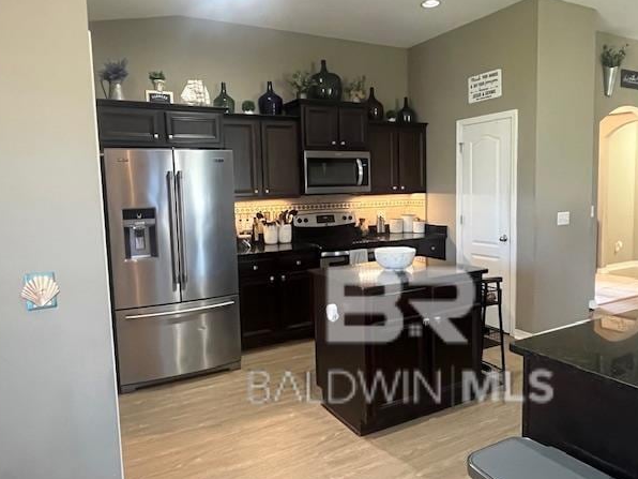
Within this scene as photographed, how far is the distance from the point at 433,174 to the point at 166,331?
3.47 metres

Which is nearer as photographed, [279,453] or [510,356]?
[279,453]

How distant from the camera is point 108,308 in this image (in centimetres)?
208

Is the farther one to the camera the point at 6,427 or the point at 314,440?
the point at 314,440

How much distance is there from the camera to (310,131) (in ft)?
15.7

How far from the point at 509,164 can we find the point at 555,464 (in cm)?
356

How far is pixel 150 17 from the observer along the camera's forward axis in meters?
4.36

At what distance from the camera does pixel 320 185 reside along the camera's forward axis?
4922 millimetres

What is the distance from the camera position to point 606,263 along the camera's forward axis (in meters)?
7.71

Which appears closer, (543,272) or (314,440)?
(314,440)

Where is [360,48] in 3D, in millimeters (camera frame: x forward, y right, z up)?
(5456, 479, 2211)

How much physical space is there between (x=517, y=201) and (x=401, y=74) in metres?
2.27

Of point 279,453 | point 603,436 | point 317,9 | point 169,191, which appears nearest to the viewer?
point 603,436

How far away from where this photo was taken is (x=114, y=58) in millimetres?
4260

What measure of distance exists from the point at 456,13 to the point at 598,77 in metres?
1.98

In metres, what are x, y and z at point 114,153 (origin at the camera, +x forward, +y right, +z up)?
(3.40, -1.46, 0.61)

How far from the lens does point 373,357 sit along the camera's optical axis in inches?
111

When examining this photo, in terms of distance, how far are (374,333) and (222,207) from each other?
1716 millimetres

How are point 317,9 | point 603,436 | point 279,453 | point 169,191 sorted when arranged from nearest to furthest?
point 603,436 → point 279,453 → point 169,191 → point 317,9

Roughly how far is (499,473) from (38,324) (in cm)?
180

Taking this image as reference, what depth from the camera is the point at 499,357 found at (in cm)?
415

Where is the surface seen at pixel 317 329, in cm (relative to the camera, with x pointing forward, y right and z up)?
(328, -1, -62)

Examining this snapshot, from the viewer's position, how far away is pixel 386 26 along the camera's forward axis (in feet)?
16.0
